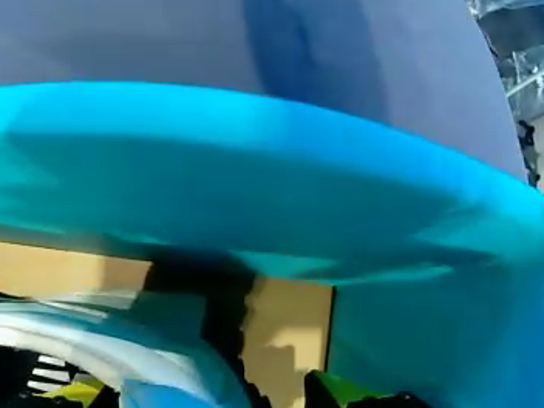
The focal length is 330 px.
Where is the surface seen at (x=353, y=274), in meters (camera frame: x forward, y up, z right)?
(0.131, -0.028, 0.034)

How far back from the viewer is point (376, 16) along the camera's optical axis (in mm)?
263

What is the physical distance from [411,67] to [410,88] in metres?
0.029

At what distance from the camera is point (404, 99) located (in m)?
0.237

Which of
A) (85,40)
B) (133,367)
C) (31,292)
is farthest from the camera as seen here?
(85,40)

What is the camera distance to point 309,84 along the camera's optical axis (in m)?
0.216

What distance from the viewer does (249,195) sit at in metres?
0.055

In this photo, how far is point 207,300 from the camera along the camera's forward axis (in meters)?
0.158

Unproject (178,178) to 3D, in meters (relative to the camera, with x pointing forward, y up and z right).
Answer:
(0.050, 0.004, -0.014)

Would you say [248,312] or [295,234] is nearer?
[295,234]

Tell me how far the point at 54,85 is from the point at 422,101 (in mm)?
270

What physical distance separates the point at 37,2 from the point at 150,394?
31.1 cm

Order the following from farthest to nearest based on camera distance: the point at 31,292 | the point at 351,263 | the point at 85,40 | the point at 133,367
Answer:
1. the point at 85,40
2. the point at 31,292
3. the point at 351,263
4. the point at 133,367

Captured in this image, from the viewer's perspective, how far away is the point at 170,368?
0.070m

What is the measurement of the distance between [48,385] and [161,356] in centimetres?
7.2

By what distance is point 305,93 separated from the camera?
21.3 centimetres

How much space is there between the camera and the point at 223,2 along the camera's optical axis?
22.3 centimetres

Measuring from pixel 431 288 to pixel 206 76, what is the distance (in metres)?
0.176

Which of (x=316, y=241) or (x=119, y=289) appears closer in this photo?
(x=316, y=241)

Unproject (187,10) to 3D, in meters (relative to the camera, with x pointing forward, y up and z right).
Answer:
(0.213, 0.151, -0.056)

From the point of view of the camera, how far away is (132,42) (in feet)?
0.639

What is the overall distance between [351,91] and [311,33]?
0.193 feet

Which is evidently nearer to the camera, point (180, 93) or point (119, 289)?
point (180, 93)
